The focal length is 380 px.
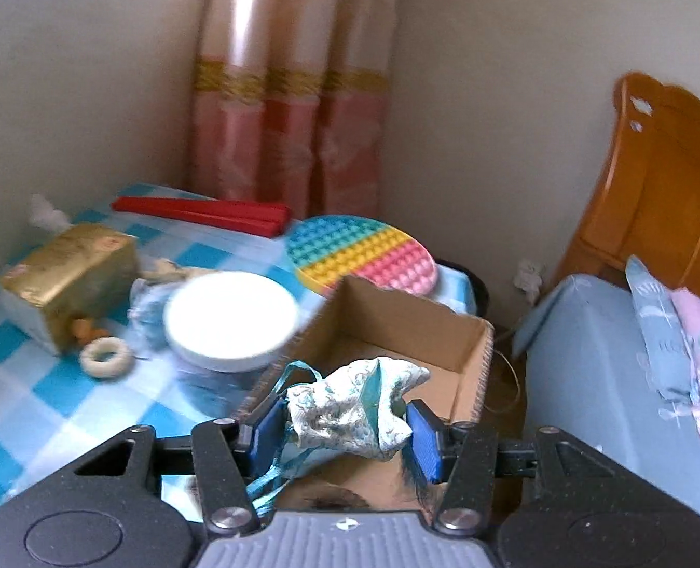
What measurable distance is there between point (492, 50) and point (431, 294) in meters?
0.866

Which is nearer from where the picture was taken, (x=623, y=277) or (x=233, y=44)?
(x=233, y=44)

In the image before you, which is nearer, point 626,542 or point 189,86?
point 626,542

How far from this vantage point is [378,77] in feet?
3.039

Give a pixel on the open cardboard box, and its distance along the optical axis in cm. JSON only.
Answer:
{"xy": [475, 376], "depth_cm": 28.1}

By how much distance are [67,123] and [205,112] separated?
29.8 cm

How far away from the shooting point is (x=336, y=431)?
0.413ft

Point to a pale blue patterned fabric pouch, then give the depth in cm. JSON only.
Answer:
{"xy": [355, 410], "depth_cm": 12.6}

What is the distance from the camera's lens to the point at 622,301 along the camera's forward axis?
0.849 meters

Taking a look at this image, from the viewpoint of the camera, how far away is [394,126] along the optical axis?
3.614ft

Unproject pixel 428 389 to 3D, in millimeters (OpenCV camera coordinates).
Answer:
(70, 94, 332)

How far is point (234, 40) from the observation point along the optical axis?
0.506 meters

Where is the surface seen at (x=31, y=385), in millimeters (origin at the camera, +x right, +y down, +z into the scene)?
(-280, 82, 247)

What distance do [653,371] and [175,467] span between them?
880 mm

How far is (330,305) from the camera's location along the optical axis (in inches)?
12.72

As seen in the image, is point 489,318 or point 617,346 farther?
point 489,318

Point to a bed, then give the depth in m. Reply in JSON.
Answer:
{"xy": [620, 376], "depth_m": 0.603}

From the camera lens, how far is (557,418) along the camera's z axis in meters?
0.708

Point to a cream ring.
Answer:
(104,358)

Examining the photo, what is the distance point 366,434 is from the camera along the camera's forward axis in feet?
0.413

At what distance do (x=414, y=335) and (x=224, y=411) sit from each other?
0.584 feet
